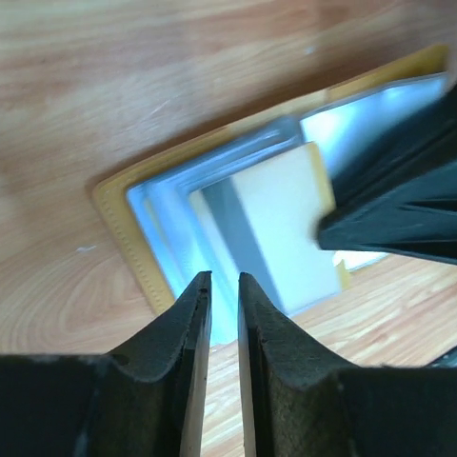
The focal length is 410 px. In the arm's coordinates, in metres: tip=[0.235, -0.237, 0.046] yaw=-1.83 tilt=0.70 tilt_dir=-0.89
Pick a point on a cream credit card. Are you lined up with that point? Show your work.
Cream credit card: pixel (272, 228)
Going straight down, the gripper lands at: (190, 251)
Gap right in the image: about 0.033 m
Gap up in the image: about 0.010 m
Image right, in the arm's axes = (cos(yaw), sin(yaw)) = (cos(-1.83), sin(-1.83)) = (-0.256, -0.967)
Image up, in the arm's axes = (-sin(yaw), cos(yaw)) = (0.967, -0.256)
Move = gap right * image right + gap up * image up = 0.033 * (-0.256, -0.967) + 0.010 * (0.967, -0.256) = (0.001, -0.034) m
Goal = tip + move = (0.235, -0.237) + (0.001, -0.034) = (0.236, -0.271) m
Length of the move = sqrt(0.001^2 + (-0.034)^2) = 0.034 m
Lined up (within 0.02 m)? 0.034 >= 0.02, so no
